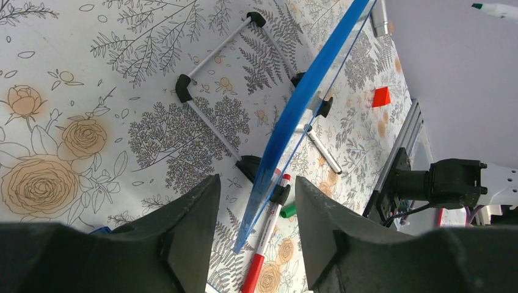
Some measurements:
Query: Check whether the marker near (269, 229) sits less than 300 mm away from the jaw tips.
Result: Yes
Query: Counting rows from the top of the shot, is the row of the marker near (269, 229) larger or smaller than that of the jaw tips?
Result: Larger
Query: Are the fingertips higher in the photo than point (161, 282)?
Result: Yes
